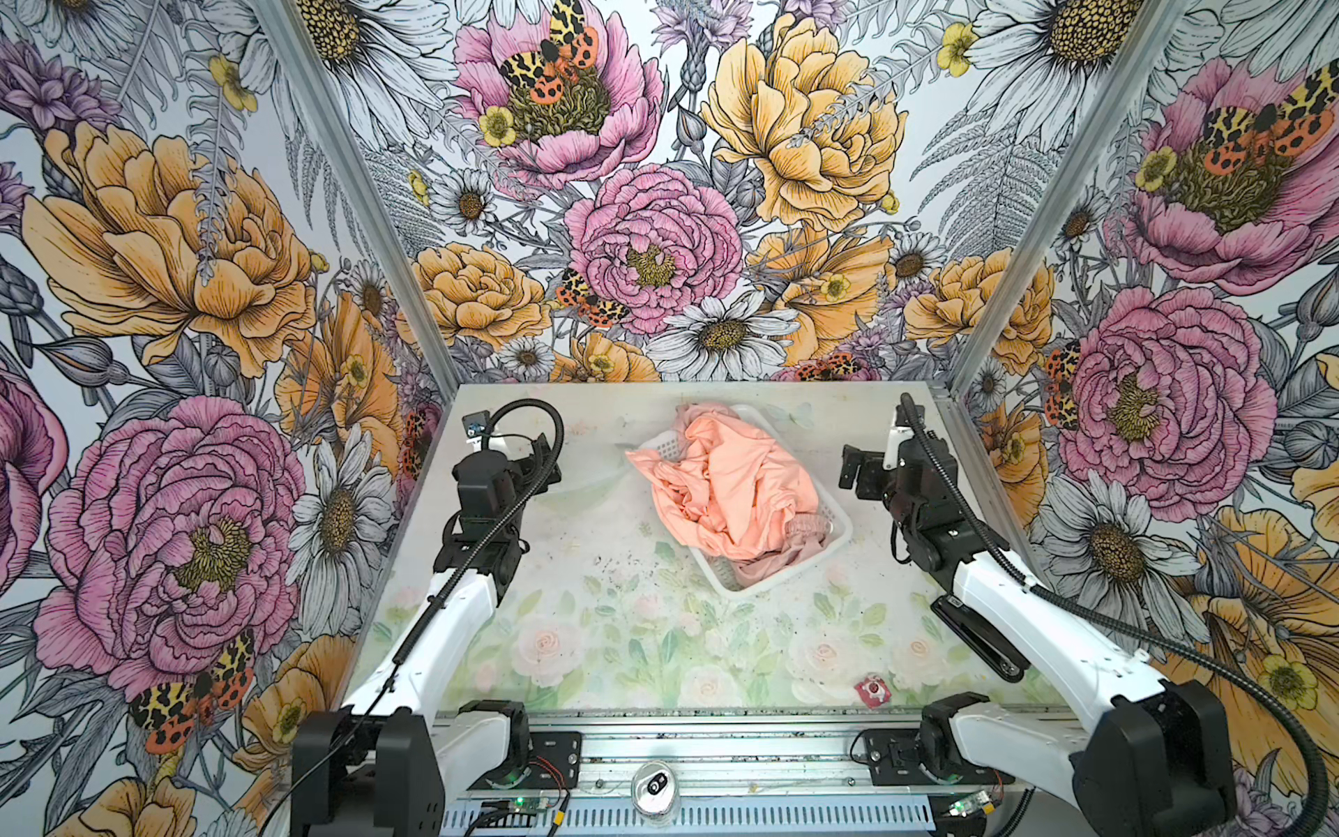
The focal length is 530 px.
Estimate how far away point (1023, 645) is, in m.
0.504
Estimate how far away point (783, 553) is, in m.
0.833
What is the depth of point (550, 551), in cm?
97.3
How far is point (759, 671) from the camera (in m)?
0.836
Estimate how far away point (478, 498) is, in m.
0.611
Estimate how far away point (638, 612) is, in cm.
90.1
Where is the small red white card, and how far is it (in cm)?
(873, 691), 76.5 cm
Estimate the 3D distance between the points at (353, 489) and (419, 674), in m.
0.575
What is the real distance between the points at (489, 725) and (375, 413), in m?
0.615
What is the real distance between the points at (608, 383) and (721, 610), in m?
0.610
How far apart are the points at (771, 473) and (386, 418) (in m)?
0.728
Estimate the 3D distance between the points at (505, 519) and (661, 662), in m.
0.420
